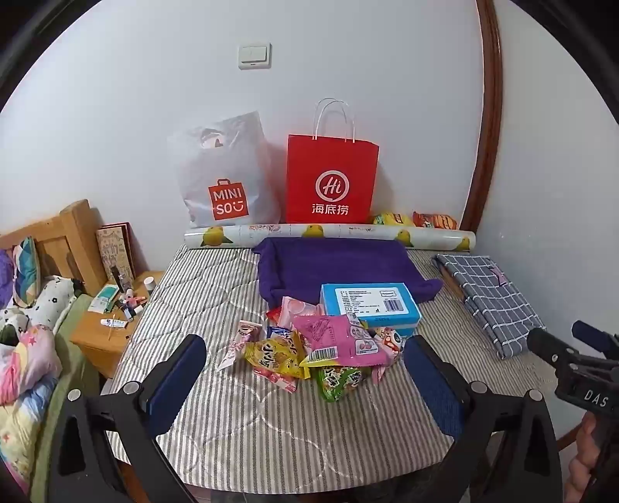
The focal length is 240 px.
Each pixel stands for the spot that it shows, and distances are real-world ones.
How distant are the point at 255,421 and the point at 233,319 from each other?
0.191 metres

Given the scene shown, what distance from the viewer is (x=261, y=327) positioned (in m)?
0.389

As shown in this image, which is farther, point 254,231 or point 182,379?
point 254,231

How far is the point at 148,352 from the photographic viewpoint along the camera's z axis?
1.021ft

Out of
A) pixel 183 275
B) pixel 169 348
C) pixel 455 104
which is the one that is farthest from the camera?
pixel 455 104

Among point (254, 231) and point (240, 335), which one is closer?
point (240, 335)

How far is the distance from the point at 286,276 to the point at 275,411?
28.9 cm

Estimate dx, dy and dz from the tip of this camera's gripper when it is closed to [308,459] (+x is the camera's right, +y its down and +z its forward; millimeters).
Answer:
(4, 192, 84)

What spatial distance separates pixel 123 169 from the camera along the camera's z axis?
0.558 meters

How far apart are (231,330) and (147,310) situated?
188 millimetres

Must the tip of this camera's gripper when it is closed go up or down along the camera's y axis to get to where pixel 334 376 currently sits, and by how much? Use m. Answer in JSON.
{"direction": "down", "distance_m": 0.099}

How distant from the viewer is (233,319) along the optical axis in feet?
1.305

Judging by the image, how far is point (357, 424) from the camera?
25.6 centimetres

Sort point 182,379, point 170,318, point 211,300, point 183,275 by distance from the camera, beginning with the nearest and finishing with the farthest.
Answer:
point 182,379
point 170,318
point 211,300
point 183,275

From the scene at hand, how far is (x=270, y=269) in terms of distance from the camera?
46.5 centimetres

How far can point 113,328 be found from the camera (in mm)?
519

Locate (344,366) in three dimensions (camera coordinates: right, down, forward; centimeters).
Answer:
(4.9, 12.1, 27.4)

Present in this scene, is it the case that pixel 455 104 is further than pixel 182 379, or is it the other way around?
pixel 455 104

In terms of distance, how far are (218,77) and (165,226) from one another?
50.6 cm

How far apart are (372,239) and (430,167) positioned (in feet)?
1.206

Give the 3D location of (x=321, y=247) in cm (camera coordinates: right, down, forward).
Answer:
(3.9, -5.3, 57.9)

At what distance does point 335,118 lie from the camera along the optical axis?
568mm

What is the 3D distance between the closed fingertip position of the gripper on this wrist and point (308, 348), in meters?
0.188

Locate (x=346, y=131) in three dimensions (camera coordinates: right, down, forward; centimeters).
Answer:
(11.7, -39.1, 59.2)

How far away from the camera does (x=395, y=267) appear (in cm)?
54.2

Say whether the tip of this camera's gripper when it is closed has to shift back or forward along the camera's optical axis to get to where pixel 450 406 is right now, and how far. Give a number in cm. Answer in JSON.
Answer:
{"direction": "back", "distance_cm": 7.1}

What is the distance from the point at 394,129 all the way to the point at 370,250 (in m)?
0.388
